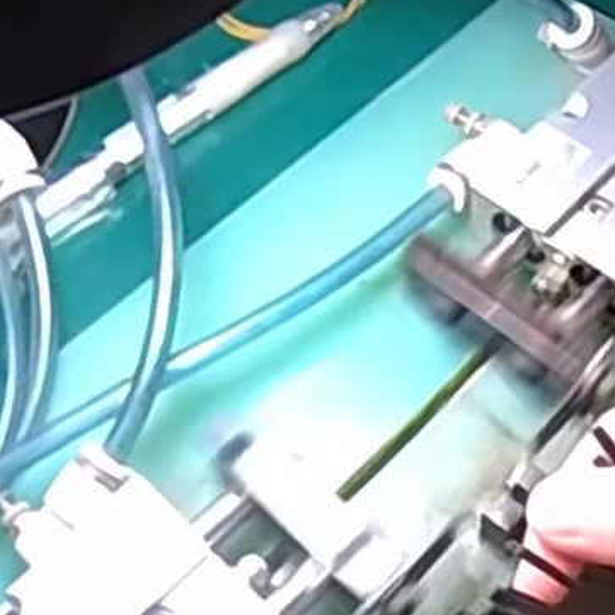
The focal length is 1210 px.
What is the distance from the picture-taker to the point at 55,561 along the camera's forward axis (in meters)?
0.255

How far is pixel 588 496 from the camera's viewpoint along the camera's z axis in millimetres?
241

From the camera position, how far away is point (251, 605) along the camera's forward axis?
24.1cm

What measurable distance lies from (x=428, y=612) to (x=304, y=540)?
30 millimetres

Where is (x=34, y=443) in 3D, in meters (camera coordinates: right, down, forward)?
(-0.059, 0.029, 0.273)

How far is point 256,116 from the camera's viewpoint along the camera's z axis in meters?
0.352

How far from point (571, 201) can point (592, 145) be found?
0.018m

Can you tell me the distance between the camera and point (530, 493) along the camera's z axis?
0.246 metres

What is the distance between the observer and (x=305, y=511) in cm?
26.6

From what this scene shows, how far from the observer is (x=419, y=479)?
0.272 m

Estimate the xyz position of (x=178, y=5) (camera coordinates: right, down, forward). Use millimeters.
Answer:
(-18, -43, 170)

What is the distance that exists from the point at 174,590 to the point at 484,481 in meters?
0.071

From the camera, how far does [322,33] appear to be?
35.8 cm

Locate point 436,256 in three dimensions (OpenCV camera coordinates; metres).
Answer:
(0.030, -0.012, 0.278)

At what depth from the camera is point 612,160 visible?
0.290m

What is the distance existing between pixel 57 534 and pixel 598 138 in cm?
15.5

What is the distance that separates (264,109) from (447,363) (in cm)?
10.7
